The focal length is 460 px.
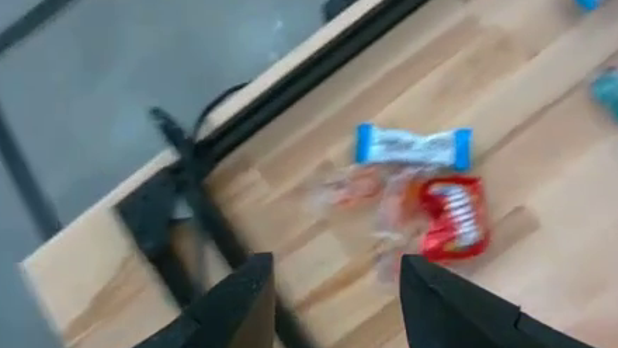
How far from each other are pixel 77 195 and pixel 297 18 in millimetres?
827

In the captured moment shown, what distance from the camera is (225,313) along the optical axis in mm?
72

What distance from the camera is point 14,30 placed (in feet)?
4.891

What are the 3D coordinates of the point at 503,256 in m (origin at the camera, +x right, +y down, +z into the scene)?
(0.153, 0.065, 0.359)

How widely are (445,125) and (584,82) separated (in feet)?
0.378

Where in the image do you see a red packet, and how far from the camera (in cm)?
(450, 215), 34.4 cm

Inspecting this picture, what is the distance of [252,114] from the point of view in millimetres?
399

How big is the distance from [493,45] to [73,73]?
1.377 m

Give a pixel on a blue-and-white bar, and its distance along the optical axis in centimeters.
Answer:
(415, 148), 36.9 centimeters

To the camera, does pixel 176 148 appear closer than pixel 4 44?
Yes

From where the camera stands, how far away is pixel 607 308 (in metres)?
0.341

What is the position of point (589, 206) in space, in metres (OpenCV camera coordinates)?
(0.218, 0.026, 0.357)

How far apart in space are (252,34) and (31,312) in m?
1.034

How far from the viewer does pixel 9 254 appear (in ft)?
4.361

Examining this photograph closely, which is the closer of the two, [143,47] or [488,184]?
[488,184]

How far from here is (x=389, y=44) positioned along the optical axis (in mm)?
406

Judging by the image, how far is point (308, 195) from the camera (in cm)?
39.0

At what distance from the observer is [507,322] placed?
0.233ft

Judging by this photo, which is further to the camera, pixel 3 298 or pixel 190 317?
pixel 3 298
